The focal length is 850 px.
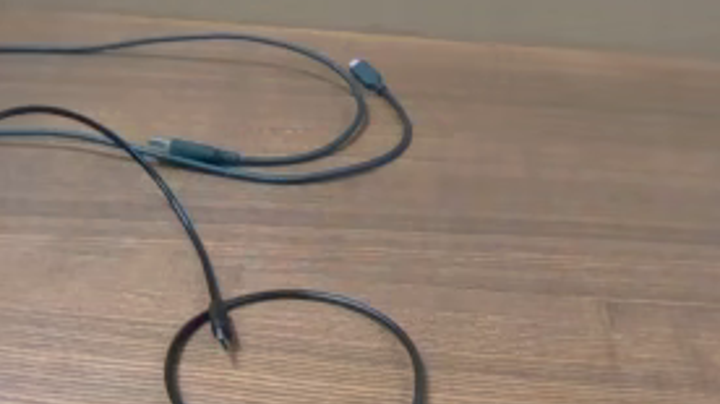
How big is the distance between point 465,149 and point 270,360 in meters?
0.197

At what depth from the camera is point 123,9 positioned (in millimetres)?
632

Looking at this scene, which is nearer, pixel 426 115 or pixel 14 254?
pixel 14 254

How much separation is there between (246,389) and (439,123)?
234mm

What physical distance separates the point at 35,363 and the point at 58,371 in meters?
0.010

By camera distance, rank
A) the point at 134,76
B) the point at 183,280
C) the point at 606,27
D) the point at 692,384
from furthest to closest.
1. the point at 606,27
2. the point at 134,76
3. the point at 183,280
4. the point at 692,384

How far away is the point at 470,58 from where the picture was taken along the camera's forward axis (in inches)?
23.14

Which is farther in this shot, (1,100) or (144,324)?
(1,100)

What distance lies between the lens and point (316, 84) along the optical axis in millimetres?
544

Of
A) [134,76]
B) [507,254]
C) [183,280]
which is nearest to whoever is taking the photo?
[183,280]

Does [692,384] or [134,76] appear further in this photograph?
[134,76]

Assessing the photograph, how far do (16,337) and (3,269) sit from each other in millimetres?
47

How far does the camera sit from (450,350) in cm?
35.1

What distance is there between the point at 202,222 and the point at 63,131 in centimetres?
12.1

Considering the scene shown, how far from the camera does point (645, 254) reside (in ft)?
1.350

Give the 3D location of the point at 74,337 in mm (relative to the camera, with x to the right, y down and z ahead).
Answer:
(-115, 54, 347)

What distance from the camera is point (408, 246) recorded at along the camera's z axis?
1.341ft

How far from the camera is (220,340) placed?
344 millimetres

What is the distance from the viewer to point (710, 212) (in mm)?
444

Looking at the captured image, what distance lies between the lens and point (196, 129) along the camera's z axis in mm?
490

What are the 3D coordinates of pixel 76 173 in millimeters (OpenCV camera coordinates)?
(-149, -16, 447)

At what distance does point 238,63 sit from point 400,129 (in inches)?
5.22

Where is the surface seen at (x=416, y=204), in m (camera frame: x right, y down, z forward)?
(0.029, 0.001, 0.439)
